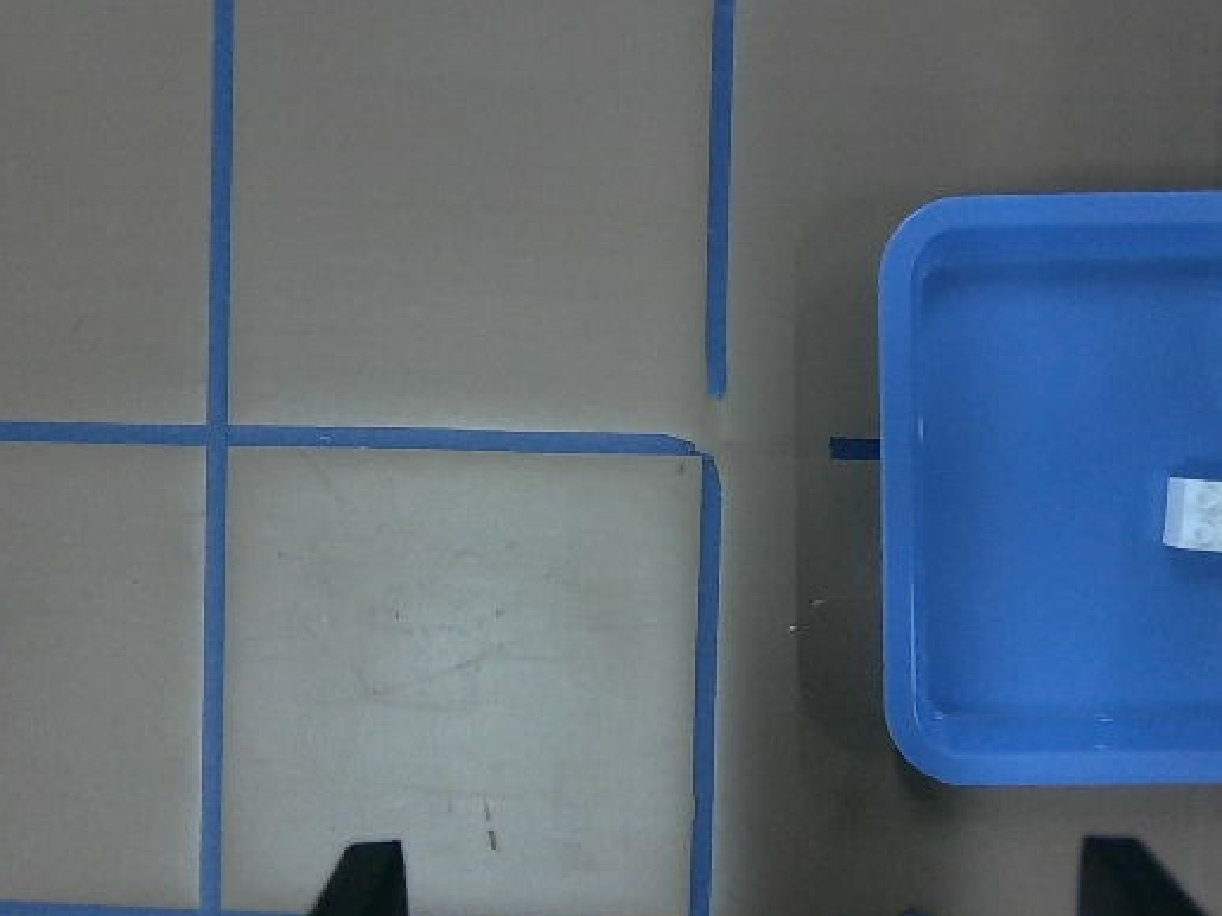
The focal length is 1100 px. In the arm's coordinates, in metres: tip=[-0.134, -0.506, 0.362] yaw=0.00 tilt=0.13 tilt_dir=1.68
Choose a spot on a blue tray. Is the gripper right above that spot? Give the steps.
Blue tray: pixel (1092, 345)
Where the gripper would land: (707, 584)
Error right in the picture ≈ 0.185 m
Error up in the picture ≈ 0.113 m
Picture right, in the arm's axes = (cos(yaw), sin(yaw)) = (cos(0.00), sin(0.00)) = (1.000, 0.000)
Picture up, in the arm's axes = (-sin(yaw), cos(yaw)) = (0.000, 1.000)
Move = error right × picture right + error up × picture up = 0.185 × (1.000, 0.000) + 0.113 × (0.000, 1.000) = (0.185, 0.113) m
New position = tip + move = (-0.134, -0.506) + (0.185, 0.113) = (0.051, -0.393) m
Length of the move = √(0.185² + 0.113²) = 0.217 m
Lined up (within 0.02 m)? 0.217 ≥ 0.02, so no
